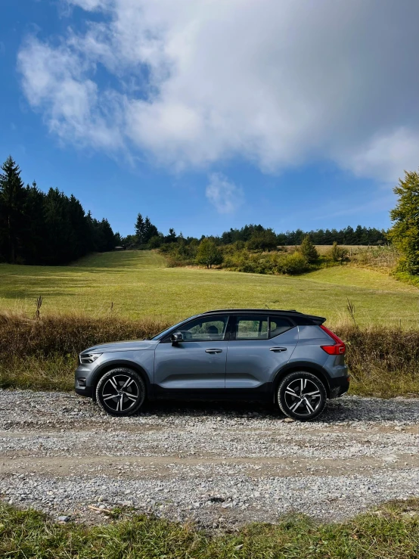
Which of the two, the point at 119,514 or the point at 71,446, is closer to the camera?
the point at 119,514

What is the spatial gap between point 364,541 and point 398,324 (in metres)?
8.53

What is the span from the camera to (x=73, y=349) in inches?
381

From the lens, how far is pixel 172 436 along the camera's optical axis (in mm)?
5129

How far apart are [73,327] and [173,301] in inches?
531

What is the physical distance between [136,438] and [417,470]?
3.32 meters

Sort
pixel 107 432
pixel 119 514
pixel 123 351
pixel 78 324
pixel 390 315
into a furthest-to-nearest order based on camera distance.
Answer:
1. pixel 390 315
2. pixel 78 324
3. pixel 123 351
4. pixel 107 432
5. pixel 119 514

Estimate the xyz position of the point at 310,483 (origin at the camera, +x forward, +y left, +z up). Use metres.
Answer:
(3.86, -1.01, -2.04)

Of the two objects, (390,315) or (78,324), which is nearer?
(78,324)

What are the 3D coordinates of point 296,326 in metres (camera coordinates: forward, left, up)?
(6.39, -1.44, -0.77)

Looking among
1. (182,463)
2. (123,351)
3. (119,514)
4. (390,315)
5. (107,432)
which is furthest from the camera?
(390,315)

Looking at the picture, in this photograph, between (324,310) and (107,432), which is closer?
(107,432)

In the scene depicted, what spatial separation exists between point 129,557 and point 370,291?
3647 cm

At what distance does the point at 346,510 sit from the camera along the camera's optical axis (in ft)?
11.0

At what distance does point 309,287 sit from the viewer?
37156 millimetres

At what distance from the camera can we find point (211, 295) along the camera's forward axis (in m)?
27.6

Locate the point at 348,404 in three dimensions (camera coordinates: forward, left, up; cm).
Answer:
(695, -249, -224)

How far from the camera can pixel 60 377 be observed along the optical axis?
8.45 meters

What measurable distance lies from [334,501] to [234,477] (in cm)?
99

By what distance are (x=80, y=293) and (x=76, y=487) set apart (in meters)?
22.7

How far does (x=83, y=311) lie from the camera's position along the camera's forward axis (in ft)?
36.1

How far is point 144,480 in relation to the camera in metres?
3.89

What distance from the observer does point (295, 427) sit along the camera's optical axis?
5594 millimetres
